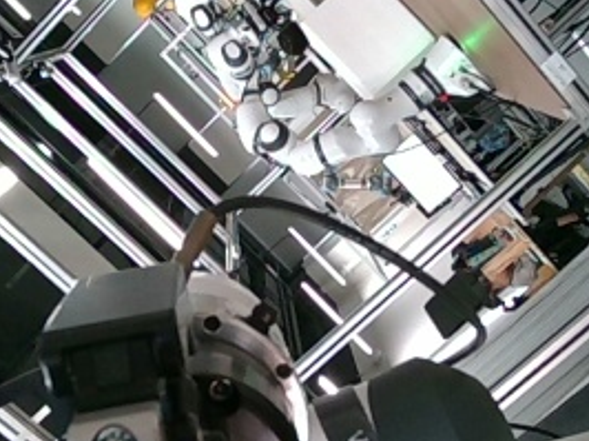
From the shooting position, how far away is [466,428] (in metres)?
0.387

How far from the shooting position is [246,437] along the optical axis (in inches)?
10.50

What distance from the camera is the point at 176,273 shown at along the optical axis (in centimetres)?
22.7

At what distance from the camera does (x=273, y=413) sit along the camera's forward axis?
266 millimetres

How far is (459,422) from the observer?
0.387 meters

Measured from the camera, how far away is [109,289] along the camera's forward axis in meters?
0.219

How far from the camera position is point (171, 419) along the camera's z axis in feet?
0.623

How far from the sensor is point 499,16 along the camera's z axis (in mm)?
1884

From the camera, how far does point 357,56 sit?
2.632 metres
